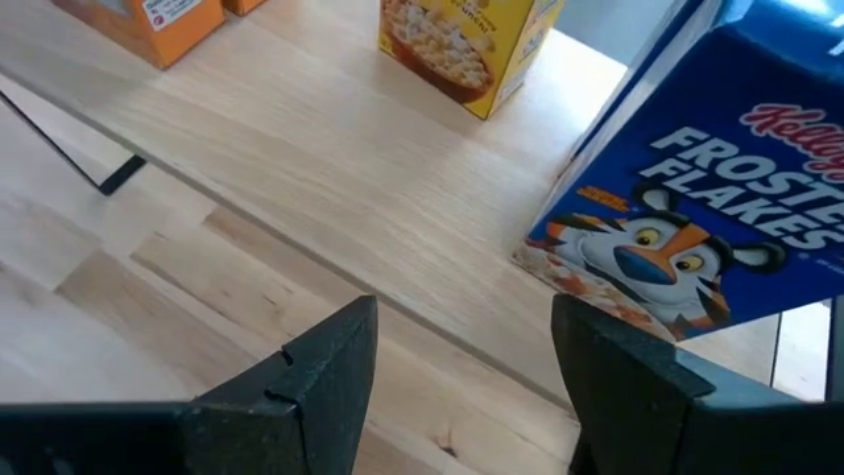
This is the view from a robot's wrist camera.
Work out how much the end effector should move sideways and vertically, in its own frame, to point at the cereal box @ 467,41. right: 0.6 cm / up: 7.1 cm
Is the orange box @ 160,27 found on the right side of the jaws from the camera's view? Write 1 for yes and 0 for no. 0
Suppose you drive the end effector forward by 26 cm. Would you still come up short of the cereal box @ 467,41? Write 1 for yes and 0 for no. 0
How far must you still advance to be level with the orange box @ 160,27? 10.7 cm
